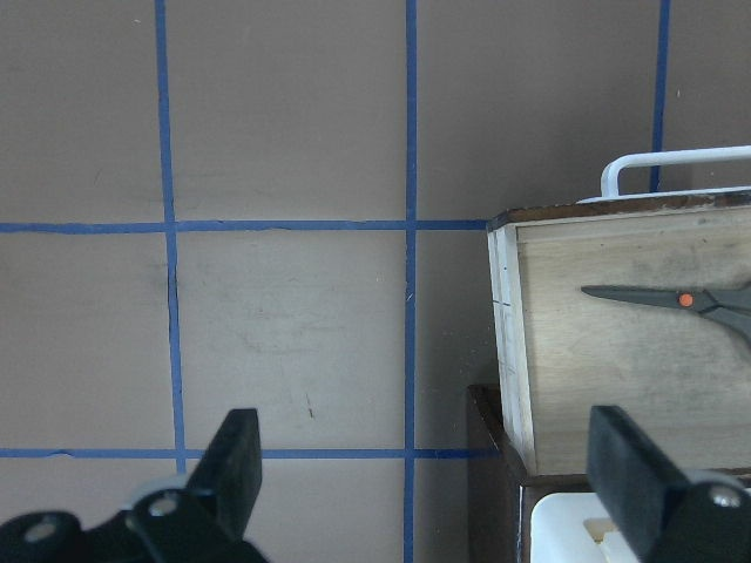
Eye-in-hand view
Distance of the scissors from the gripper fingertips? I need it in cm. Reply in plain English.
37.0 cm, roughly.

